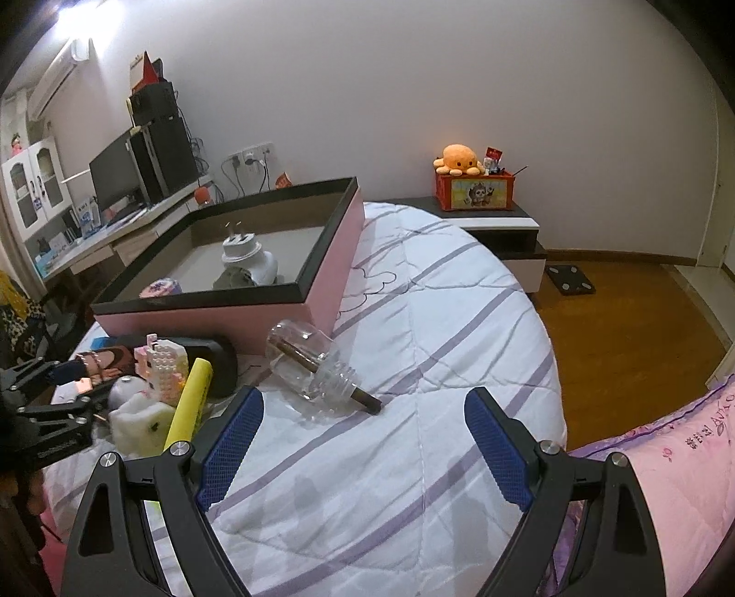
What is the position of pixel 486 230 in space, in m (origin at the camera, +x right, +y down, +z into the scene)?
(0.466, -0.316, 0.959)

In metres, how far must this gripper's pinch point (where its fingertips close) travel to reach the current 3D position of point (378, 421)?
0.026

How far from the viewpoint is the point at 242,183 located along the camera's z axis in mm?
1220

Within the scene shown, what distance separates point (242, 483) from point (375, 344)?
120 mm

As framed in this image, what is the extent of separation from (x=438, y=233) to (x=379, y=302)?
0.128m

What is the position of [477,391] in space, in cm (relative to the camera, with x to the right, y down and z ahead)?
(4.5, 3.0, 10.1)

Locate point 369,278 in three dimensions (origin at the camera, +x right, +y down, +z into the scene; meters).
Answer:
(0.007, -0.031, 0.245)

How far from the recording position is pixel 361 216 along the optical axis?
325 mm

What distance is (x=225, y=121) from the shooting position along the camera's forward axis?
3.299ft

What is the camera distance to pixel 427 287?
225 millimetres

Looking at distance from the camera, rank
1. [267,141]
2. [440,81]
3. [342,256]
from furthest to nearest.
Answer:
[267,141], [440,81], [342,256]

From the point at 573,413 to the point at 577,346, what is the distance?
336 mm

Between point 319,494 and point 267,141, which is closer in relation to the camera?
point 319,494

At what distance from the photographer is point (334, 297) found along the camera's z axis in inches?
8.41

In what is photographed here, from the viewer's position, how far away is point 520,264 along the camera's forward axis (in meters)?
1.018

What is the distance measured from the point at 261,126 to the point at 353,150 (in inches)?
17.94

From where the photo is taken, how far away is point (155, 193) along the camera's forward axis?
0.912 meters

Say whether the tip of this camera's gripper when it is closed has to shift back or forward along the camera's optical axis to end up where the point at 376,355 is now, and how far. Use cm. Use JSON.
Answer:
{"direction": "forward", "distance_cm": 5.1}

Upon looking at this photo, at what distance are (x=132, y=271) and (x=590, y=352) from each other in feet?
4.586

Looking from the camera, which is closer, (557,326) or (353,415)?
(353,415)

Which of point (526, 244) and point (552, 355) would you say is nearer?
point (552, 355)

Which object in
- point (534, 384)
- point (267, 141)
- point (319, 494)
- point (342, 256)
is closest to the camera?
point (319, 494)

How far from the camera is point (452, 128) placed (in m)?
1.021

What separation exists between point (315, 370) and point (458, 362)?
0.280 ft

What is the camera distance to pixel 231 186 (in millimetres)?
1230

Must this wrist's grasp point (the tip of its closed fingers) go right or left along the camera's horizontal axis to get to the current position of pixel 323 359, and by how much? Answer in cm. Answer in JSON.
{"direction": "left", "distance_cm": 2.3}

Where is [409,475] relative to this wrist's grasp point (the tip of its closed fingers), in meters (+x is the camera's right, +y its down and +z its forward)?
(0.021, 0.039, -0.012)
